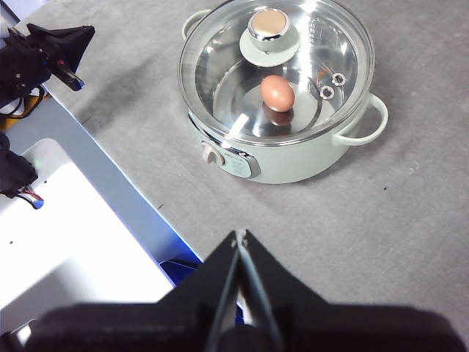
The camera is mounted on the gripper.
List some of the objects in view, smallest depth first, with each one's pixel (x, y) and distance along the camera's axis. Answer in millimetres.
1. brown egg: [277, 93], 458 mm
2. white electric cooking pot: [325, 53], 467 mm

